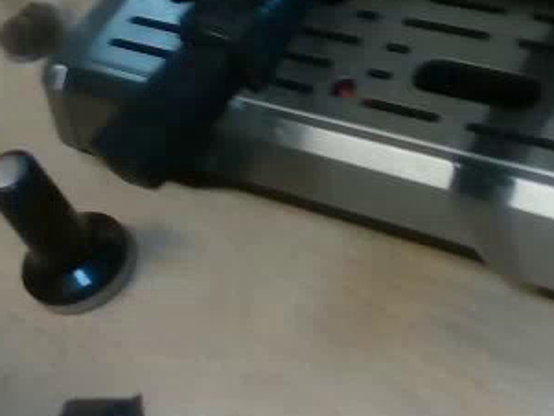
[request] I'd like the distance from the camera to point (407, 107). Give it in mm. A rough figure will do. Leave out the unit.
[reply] 449
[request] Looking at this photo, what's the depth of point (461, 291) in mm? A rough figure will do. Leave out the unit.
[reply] 453
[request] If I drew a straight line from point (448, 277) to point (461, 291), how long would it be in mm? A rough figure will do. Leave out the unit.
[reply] 10
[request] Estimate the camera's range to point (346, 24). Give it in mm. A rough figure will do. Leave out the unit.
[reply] 494
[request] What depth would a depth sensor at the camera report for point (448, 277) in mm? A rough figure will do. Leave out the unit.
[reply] 460
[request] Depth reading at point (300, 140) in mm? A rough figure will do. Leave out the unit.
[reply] 461
